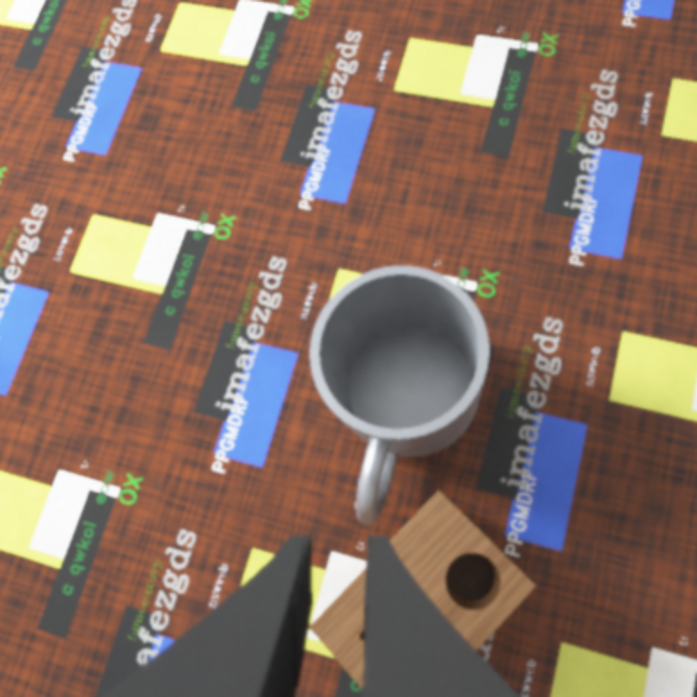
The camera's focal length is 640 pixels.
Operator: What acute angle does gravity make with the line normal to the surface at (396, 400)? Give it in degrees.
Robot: 0 degrees
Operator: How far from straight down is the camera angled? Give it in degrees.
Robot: 18 degrees
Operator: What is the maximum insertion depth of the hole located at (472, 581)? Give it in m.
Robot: 0.041 metres
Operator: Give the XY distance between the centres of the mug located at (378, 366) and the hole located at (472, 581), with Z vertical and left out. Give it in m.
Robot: 0.109 metres
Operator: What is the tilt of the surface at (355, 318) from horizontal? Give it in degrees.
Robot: 90 degrees
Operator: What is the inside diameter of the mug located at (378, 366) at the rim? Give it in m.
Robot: 0.075 metres
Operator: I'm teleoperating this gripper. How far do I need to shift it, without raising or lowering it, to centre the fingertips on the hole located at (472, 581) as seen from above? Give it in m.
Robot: 0.036 metres
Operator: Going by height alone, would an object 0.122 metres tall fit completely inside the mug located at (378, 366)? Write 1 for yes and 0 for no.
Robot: 0
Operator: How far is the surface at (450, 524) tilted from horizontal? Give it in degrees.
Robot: 0 degrees
